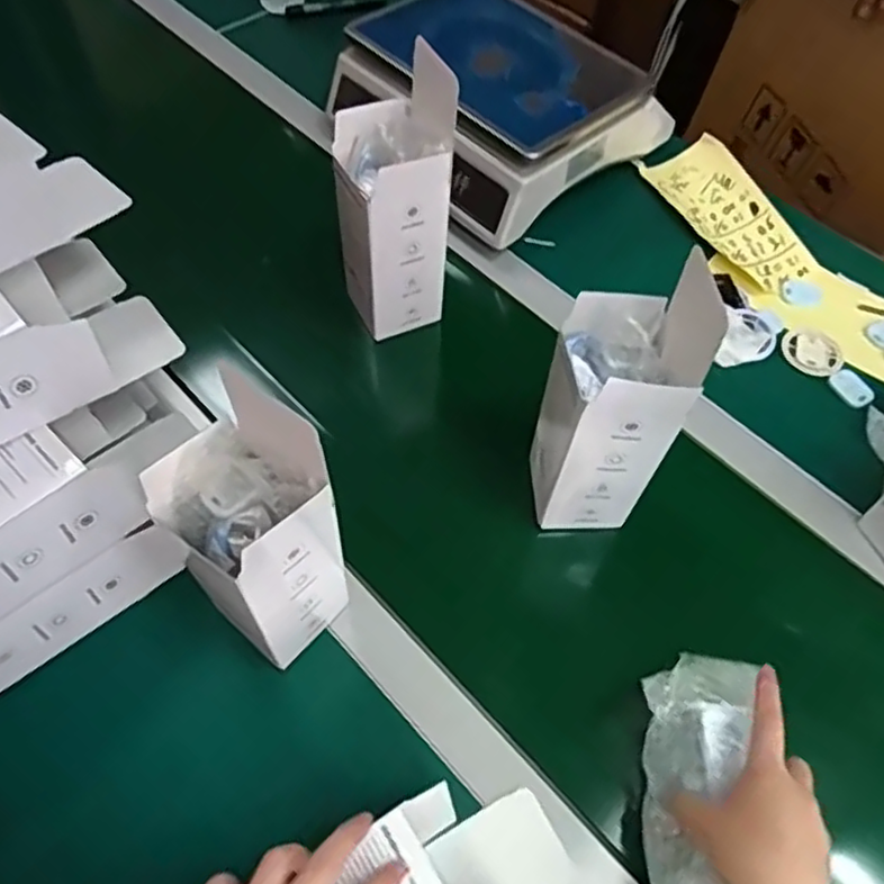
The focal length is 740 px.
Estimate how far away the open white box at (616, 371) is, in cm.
53.7
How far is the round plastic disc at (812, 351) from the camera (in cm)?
71.2
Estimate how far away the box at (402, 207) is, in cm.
63.2
